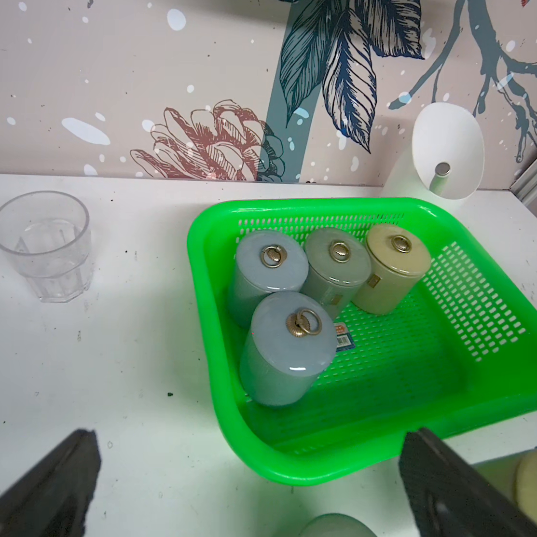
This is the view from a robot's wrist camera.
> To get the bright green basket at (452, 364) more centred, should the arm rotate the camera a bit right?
yes
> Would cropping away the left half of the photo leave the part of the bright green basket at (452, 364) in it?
yes
